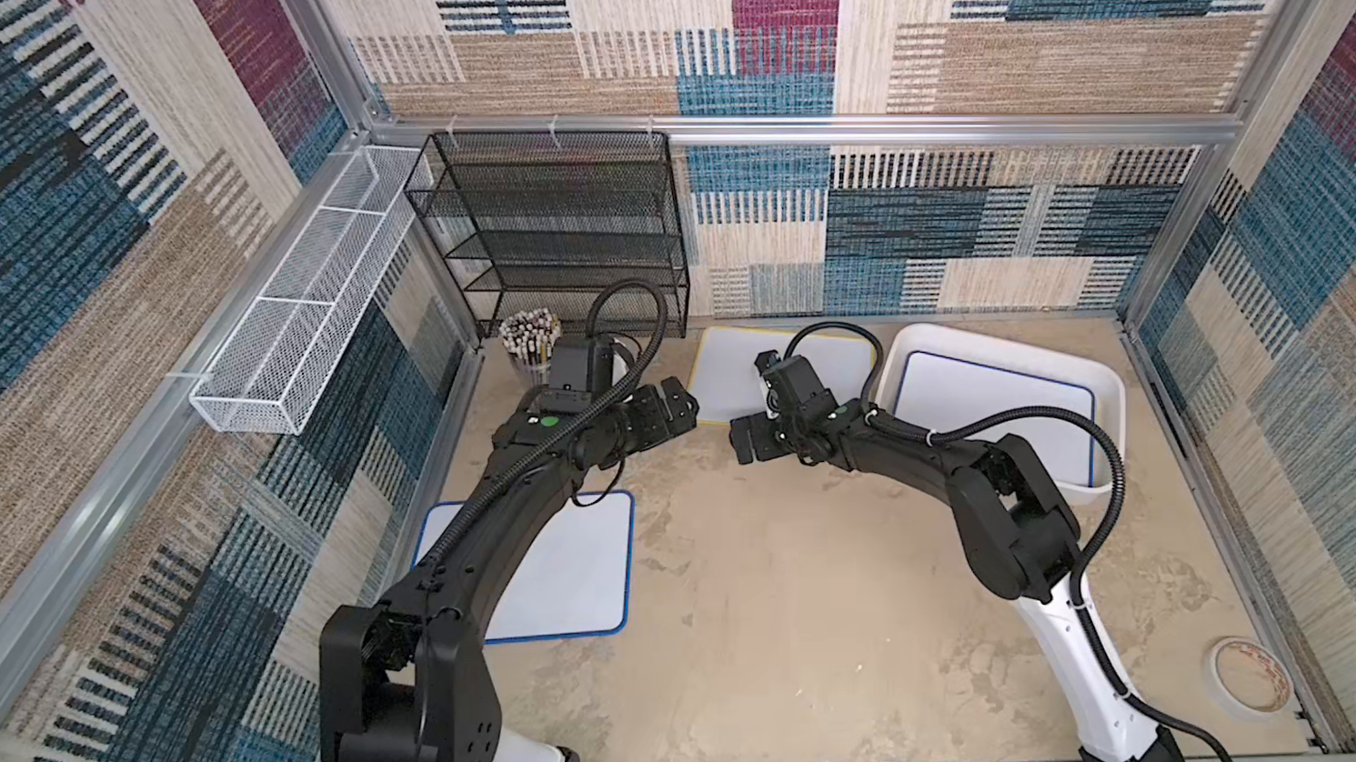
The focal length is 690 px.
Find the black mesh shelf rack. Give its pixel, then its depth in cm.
(580, 225), 110.8 cm
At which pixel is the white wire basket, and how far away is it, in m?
(271, 374), 0.714 m
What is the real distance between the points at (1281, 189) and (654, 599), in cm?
98.5
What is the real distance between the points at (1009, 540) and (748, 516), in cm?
46.6
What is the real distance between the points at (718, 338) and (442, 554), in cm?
75.7
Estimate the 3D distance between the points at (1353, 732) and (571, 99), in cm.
126.0
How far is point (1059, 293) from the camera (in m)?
1.249
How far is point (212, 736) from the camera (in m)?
0.696
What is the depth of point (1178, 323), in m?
1.150
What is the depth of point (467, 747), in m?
0.444
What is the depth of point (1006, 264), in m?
1.200
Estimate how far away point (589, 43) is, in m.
0.881
